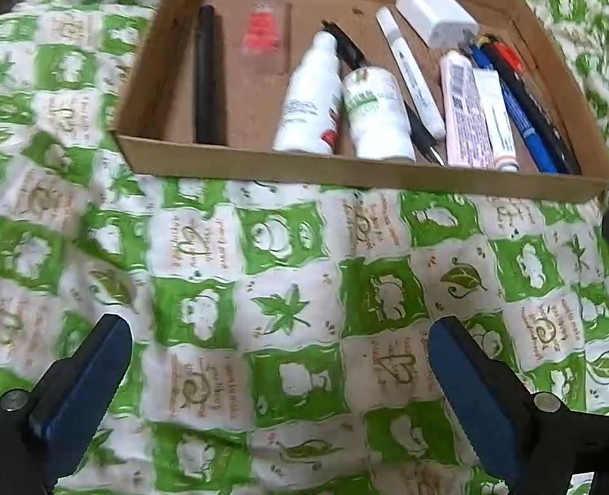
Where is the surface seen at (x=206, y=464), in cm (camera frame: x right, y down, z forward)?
(-4.0, 9.4, 14.5)

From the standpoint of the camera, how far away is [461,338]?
0.095 metres

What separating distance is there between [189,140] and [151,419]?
0.149 meters

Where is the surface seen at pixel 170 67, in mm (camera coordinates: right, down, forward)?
(-88, -118, 226)

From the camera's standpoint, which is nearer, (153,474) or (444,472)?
(153,474)

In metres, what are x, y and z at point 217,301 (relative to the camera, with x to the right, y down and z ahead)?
(-0.043, 0.028, 0.191)

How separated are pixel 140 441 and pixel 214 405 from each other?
0.039m

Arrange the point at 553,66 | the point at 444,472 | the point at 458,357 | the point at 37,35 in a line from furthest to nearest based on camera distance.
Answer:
the point at 553,66 → the point at 37,35 → the point at 444,472 → the point at 458,357

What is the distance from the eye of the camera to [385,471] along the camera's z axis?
149mm

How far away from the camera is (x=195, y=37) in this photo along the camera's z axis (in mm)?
232

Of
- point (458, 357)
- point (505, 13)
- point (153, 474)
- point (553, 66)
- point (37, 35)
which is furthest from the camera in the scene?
point (505, 13)

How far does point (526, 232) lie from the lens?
0.212m

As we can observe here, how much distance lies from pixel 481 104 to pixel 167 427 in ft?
0.864

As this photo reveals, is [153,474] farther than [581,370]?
No

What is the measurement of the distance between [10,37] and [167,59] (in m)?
0.122

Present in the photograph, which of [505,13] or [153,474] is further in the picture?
[505,13]

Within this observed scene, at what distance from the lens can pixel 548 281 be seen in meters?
0.198

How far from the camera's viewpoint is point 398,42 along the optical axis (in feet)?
0.804

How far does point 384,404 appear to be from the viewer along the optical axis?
0.552 ft

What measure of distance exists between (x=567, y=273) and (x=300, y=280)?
163 mm

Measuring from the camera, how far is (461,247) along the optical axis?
0.676 feet

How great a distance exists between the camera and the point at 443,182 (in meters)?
0.200

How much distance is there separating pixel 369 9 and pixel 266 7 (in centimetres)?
8.8
